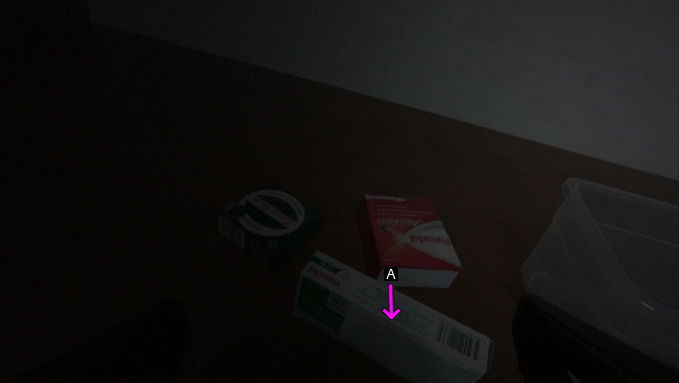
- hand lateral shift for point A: 3.0 cm to the right.
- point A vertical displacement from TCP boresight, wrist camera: 8.5 cm down.
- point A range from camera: 20.5 cm.
